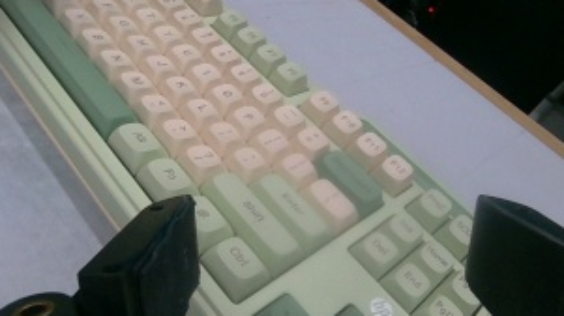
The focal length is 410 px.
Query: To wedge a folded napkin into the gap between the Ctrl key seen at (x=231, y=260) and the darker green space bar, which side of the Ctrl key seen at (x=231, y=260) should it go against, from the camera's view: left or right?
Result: left
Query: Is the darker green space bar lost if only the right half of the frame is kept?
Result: yes
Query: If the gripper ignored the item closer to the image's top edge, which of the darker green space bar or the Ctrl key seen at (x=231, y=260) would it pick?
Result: the Ctrl key
